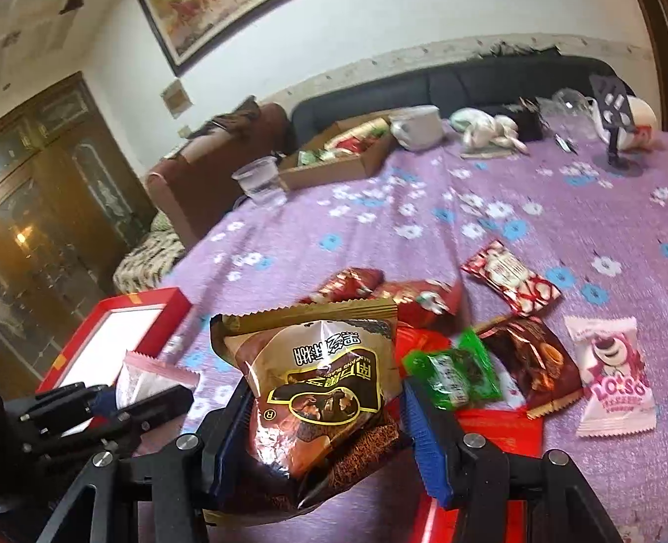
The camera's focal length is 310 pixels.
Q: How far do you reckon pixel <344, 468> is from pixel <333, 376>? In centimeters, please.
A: 3.0 centimeters
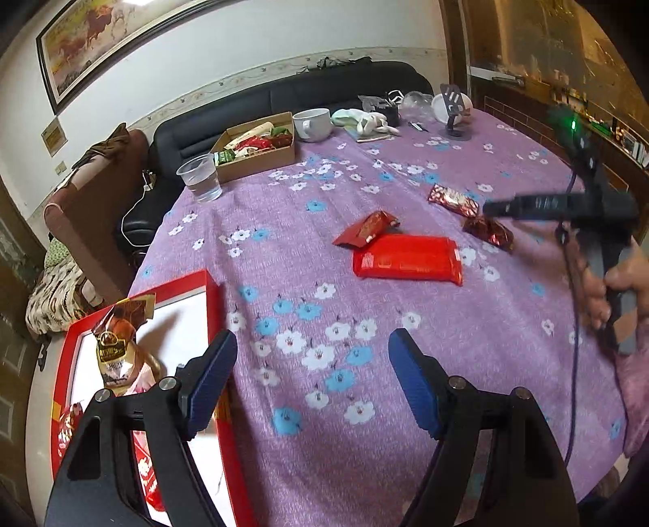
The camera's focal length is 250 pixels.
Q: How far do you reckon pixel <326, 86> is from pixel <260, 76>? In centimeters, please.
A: 46.6 centimeters
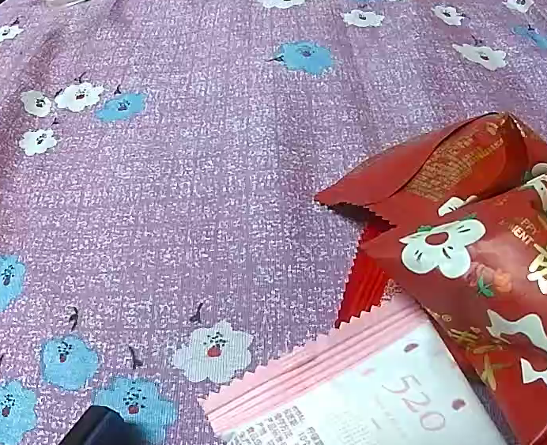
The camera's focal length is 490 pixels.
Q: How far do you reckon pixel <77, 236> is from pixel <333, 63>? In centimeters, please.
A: 12.8 centimeters
